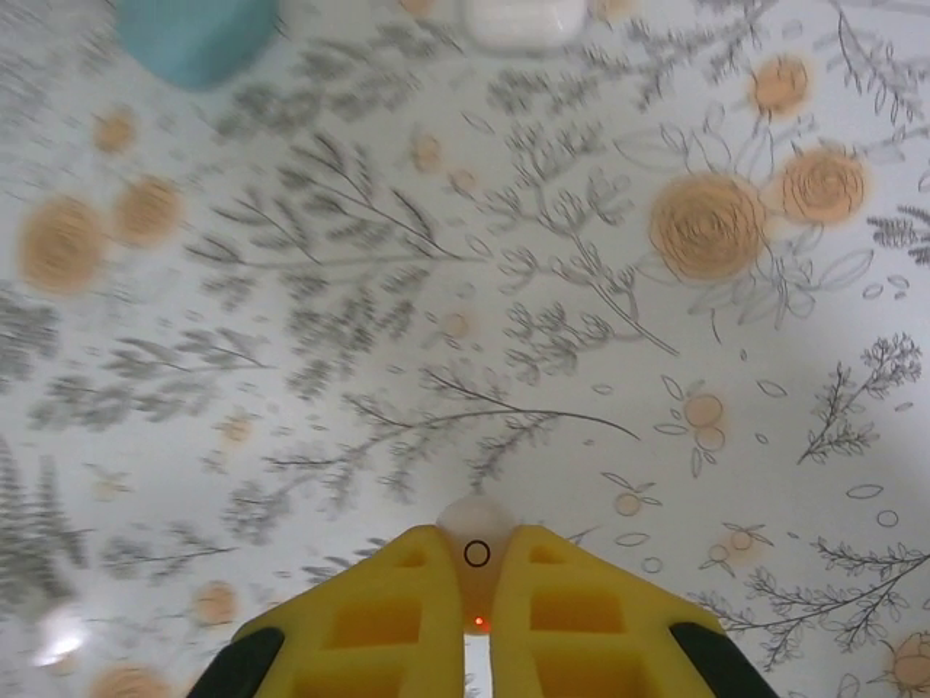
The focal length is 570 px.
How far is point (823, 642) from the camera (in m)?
0.191
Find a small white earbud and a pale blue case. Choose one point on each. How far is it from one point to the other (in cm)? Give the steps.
Small white earbud: pixel (478, 528), depth ~ 9.0 cm
Pale blue case: pixel (196, 29), depth ~ 20.7 cm
Gap across the image ~ 17.8 cm
Depth gap = 20.7 - 9.0 = 11.7 cm
Straight-line distance = sqrt(gap across the image**2 + depth gap**2) = sqrt(17.8**2 + 11.7**2) = 21.3 cm
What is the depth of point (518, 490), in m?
0.207
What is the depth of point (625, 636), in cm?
6.2
